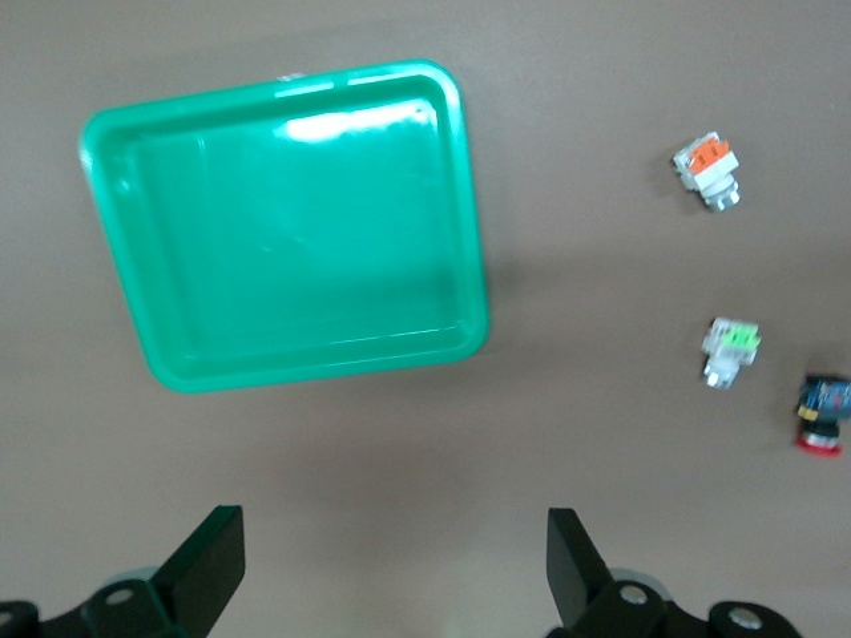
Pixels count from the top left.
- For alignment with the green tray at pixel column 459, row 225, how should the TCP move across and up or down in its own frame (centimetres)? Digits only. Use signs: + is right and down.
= +3.6, -12.4
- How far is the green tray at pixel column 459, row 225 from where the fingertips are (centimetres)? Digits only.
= 32.8
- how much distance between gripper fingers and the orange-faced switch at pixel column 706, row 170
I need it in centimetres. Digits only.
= 41.6
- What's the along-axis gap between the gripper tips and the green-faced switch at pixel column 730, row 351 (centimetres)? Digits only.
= 31.7
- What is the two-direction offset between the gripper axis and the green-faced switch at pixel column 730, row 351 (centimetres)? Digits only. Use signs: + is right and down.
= +29.1, -0.9
